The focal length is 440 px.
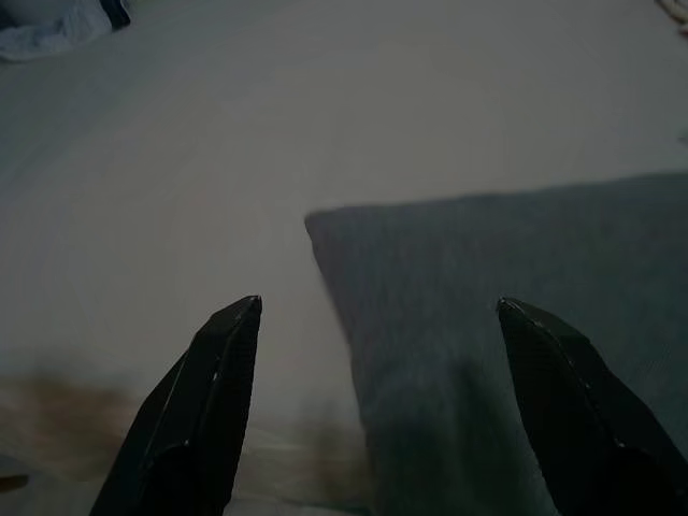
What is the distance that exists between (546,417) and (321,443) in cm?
27.4

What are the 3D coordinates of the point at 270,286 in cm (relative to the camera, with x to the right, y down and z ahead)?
(-6.7, 3.2, 39.7)

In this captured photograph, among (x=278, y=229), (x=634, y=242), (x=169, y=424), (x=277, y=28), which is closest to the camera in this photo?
(x=169, y=424)

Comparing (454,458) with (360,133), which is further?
(360,133)

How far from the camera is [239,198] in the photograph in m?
0.493

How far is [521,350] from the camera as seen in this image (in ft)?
0.326

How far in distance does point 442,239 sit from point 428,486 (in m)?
0.143

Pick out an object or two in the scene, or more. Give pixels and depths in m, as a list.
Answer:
- pillow [457,277]: 0.251 m

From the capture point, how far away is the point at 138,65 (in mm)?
843

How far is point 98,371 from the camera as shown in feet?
1.273

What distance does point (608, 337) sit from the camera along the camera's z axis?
0.210m

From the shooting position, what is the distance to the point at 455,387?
0.691 ft

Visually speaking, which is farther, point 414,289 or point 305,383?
point 305,383

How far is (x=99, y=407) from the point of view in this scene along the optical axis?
1.260ft

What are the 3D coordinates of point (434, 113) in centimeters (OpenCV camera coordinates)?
(11.2, -17.0, 53.7)

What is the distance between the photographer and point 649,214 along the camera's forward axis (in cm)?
26.6

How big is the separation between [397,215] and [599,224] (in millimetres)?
127

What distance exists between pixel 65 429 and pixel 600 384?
0.500 meters
